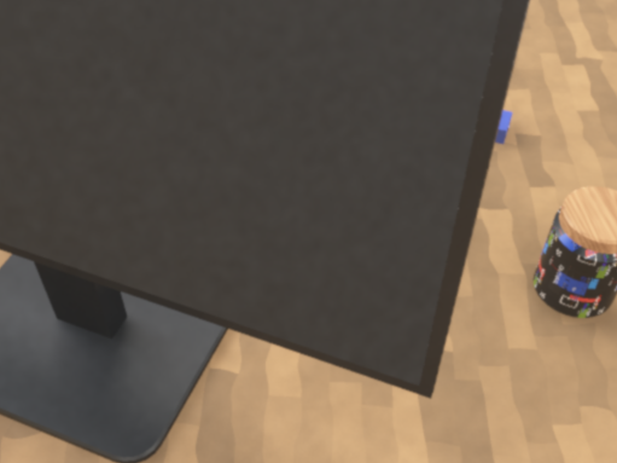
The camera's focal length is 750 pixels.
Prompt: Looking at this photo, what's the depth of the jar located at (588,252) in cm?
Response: 59.7

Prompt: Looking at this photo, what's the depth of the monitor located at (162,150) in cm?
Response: 41.5

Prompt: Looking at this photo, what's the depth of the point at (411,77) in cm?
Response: 32.1

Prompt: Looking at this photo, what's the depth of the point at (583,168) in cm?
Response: 78.6

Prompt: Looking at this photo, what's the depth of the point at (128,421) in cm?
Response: 57.5

